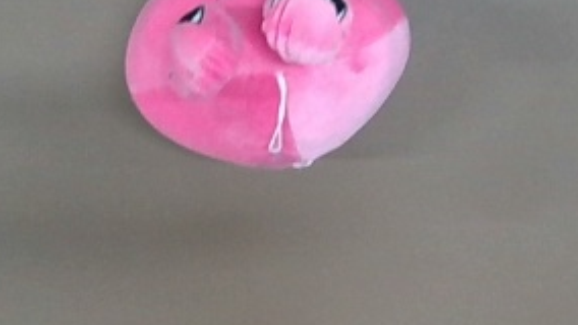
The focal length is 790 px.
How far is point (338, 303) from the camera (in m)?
0.67
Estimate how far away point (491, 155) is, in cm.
63.3
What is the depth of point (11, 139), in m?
0.63
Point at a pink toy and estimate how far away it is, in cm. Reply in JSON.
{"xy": [265, 51], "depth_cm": 45.7}
